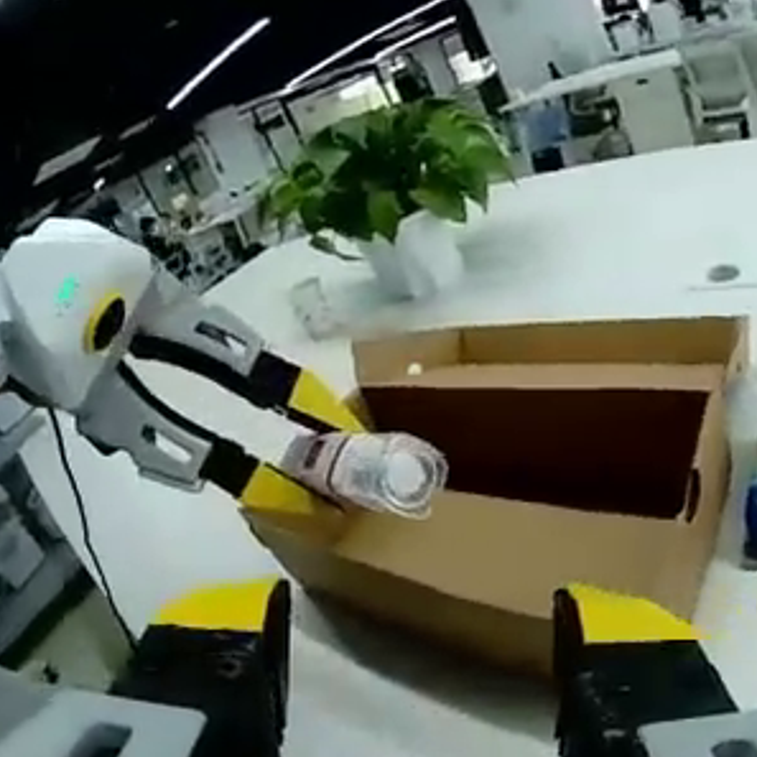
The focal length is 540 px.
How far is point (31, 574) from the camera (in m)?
1.79
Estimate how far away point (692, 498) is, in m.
0.23
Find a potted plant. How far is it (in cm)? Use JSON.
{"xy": [381, 179], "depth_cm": 72.2}
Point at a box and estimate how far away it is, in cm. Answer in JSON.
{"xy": [579, 434], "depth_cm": 33.8}
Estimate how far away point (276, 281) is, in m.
1.41
